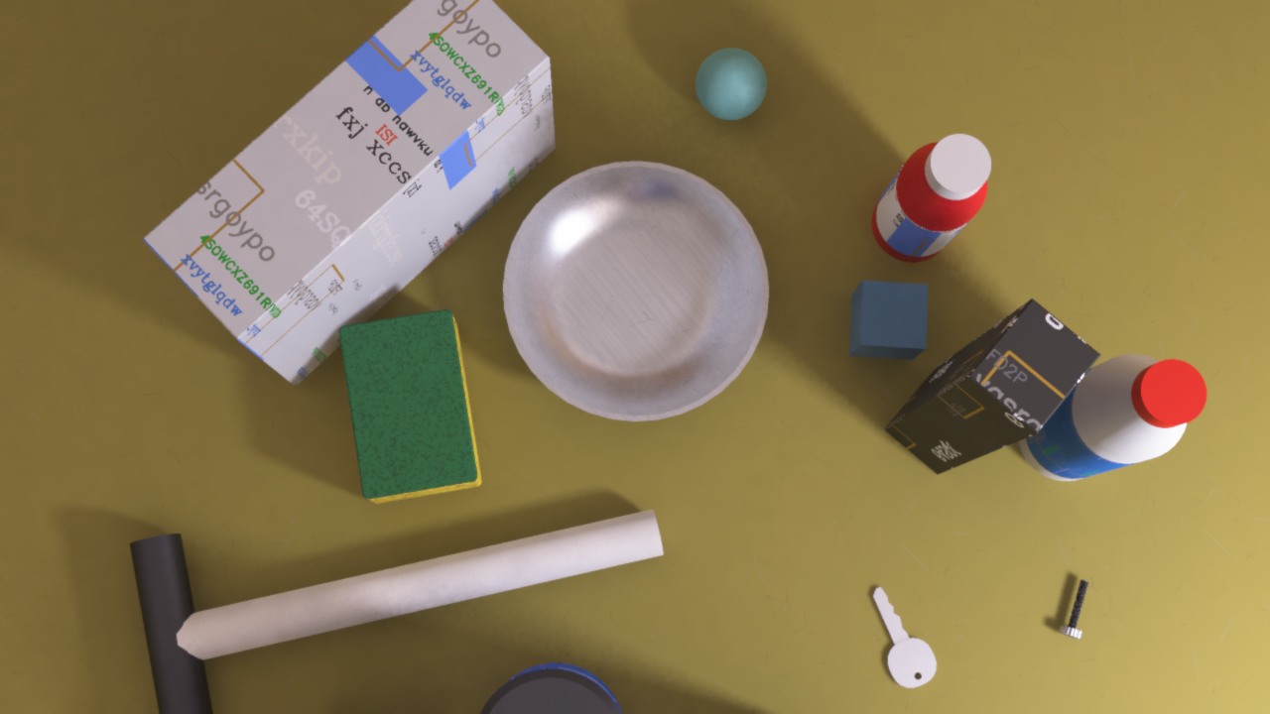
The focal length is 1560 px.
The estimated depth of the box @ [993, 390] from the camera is 67.0 cm.
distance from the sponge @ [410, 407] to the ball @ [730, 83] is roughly 24.7 cm
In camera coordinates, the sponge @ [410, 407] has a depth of 81.8 cm.
